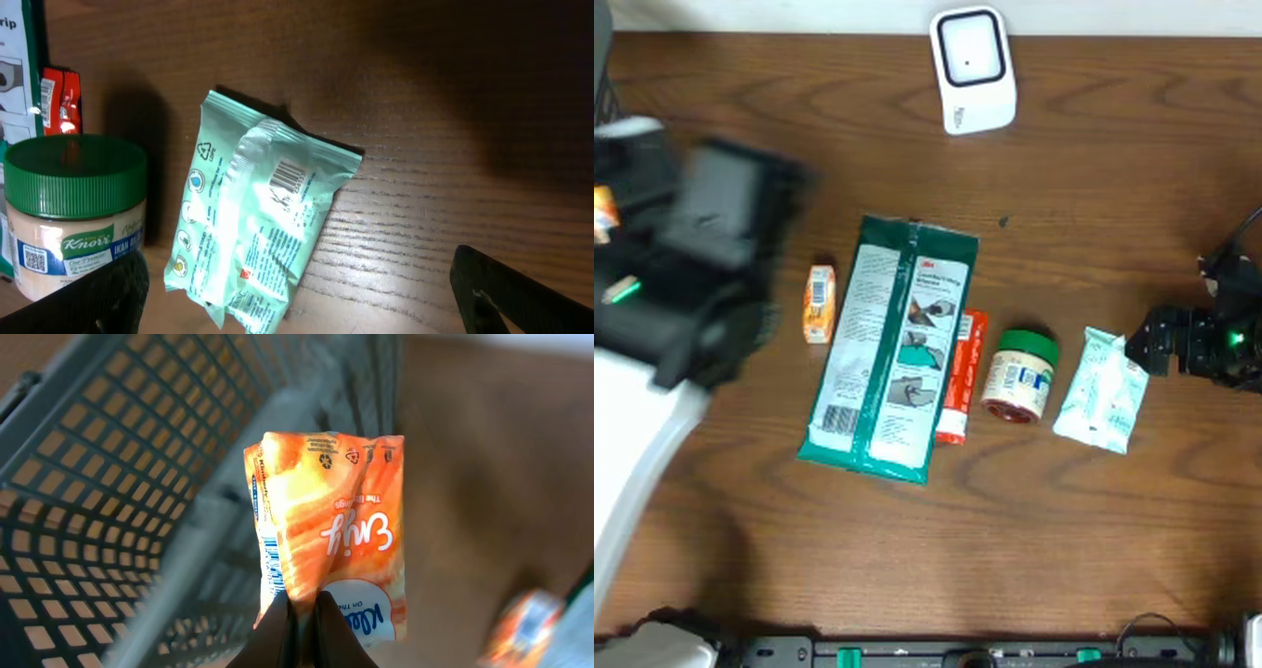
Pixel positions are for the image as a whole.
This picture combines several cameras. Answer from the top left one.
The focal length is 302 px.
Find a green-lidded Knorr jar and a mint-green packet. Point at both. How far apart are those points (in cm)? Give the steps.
Green-lidded Knorr jar: at (75, 218), depth: about 15.0 cm
Mint-green packet: at (261, 223), depth: about 14.8 cm
Gap across the image: about 9.4 cm
Depth gap = 15.0 - 14.8 = 0.2 cm
Total distance = sqrt(gap across the image^2 + depth gap^2) = sqrt(9.4^2 + 0.2^2) = 9.4 cm
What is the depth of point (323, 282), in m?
0.17
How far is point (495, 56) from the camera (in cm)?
11.3
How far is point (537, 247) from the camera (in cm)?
12.3
